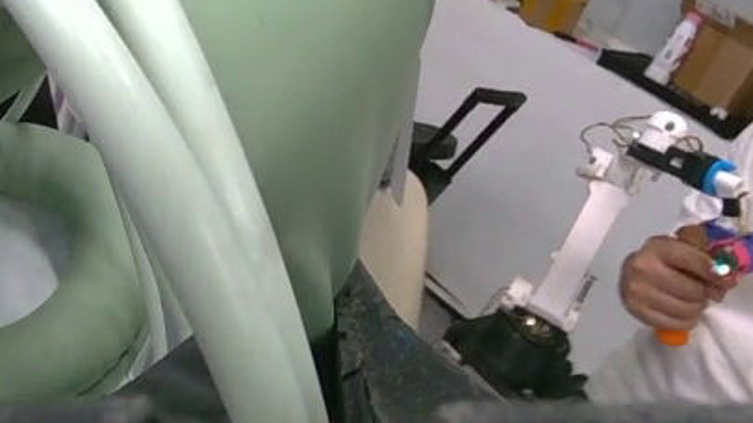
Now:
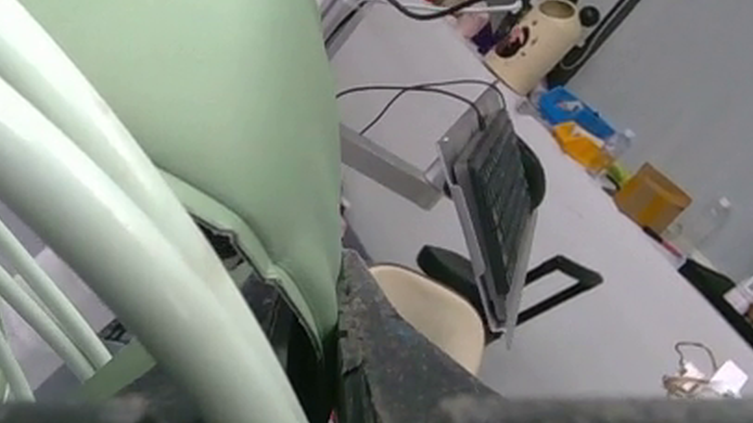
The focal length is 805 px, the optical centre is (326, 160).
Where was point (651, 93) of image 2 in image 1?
out of view
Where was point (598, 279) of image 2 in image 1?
[522, 98]
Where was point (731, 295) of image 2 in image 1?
[651, 70]
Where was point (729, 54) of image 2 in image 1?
out of view
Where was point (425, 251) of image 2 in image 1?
hidden
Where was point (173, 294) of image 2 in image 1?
moved
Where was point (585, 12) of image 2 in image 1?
out of view
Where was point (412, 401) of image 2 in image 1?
on the gripper
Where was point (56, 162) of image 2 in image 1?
moved
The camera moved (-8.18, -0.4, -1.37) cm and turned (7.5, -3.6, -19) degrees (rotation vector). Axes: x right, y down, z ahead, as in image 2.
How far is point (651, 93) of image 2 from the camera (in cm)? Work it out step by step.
Same point in image 1: out of view, so can't triangulate
Estimated depth ≈ 274.7 cm
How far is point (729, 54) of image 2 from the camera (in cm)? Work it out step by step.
Same point in image 1: out of view, so can't triangulate
Estimated depth ≈ 258.7 cm
